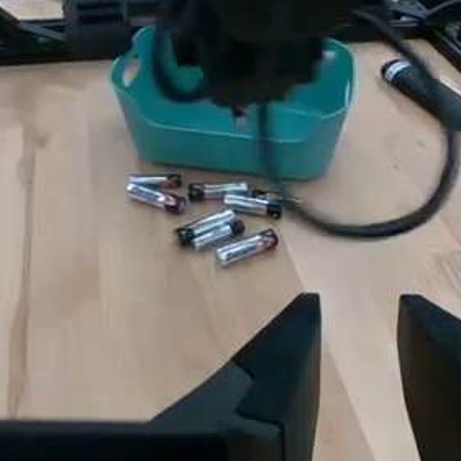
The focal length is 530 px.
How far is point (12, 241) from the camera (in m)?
0.397
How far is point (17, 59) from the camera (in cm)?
57.7
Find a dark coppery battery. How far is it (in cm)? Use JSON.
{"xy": [153, 197], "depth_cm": 43.6}
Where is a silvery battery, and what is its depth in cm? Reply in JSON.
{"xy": [260, 243], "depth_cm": 41.0}
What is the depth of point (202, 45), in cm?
27.3
